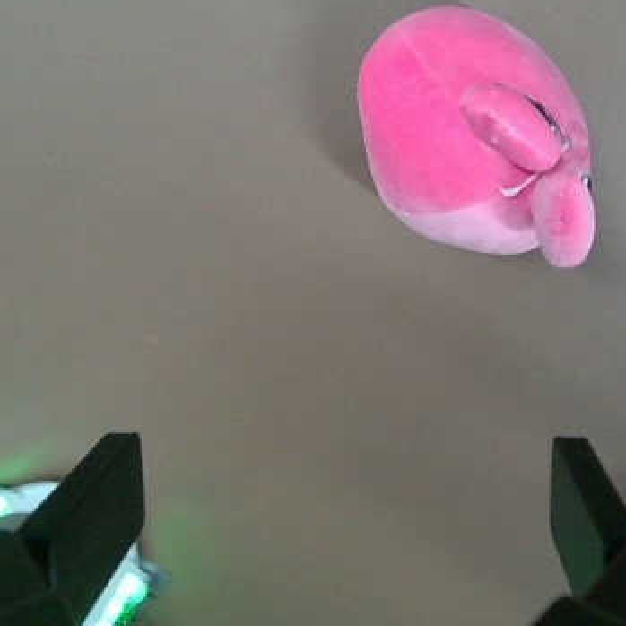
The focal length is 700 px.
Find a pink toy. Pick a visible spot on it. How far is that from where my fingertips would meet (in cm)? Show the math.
Where the fingertips would meet: pixel (348, 480), depth ≈ 16.4 cm
Pink toy: pixel (478, 142), depth ≈ 41.9 cm
Ahead = object depth - fingertip depth = 41.9 - 16.4 = 25.5 cm
Right of the fingertips ≈ 6.2 cm
Down from the fingertips ≈ -10.7 cm
Distance = √(ahead² + right² + down²) = √(25.5² + 6.2² + (-10.7)²) = 28.3 cm
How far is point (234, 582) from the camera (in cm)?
69.9
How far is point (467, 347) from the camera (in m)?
0.62
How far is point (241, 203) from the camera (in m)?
0.58
